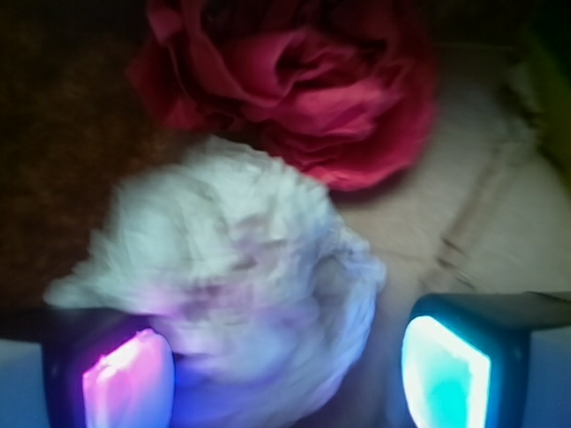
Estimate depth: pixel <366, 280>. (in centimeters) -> 6.8 centimeters.
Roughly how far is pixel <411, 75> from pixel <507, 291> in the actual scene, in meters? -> 0.053 meters.
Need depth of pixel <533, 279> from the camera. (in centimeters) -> 6.8 centimeters.
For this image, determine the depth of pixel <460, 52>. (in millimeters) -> 79 millimeters.
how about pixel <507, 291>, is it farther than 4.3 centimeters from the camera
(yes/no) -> Yes.
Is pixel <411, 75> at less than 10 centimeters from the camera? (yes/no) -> Yes.
